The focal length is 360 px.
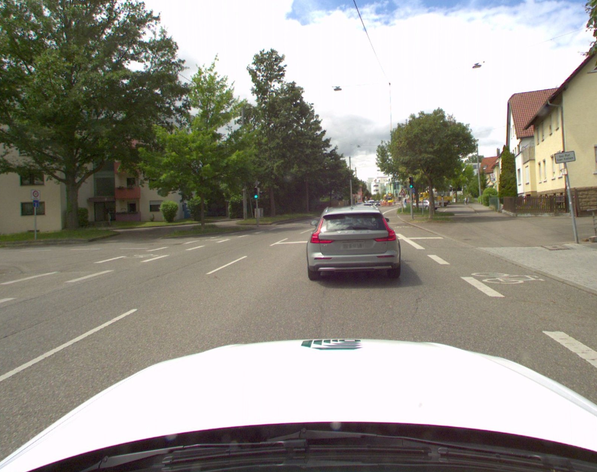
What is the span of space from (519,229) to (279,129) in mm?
23826

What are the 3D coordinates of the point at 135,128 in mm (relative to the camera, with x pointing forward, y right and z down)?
(25576, -11155, -7430)

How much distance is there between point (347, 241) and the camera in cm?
666

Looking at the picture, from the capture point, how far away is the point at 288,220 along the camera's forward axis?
37.1m

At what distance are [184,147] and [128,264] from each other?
45.7 ft

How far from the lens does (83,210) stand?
3577 cm

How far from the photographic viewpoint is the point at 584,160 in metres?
20.2

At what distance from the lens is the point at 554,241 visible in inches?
450

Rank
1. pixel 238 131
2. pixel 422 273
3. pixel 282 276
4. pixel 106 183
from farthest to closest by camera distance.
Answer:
1. pixel 106 183
2. pixel 238 131
3. pixel 282 276
4. pixel 422 273

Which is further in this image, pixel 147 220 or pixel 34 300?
pixel 147 220

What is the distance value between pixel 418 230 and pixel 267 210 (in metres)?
31.9

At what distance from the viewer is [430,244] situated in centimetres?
1252

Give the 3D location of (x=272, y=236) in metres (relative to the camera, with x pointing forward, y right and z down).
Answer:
(20.47, -1.36, -0.07)

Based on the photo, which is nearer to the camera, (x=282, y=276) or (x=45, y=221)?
(x=282, y=276)

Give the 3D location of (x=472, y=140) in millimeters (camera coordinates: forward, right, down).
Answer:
(22945, 11744, -6318)

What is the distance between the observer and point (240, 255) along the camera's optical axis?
12406 mm

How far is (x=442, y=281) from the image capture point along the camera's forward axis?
6794mm

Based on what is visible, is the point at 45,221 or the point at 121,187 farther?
the point at 121,187

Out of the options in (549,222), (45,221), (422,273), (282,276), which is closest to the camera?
(422,273)

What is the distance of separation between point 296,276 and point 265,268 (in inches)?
54.2

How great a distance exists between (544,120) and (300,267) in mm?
26891

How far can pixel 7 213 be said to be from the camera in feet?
113

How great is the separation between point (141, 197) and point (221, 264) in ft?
114
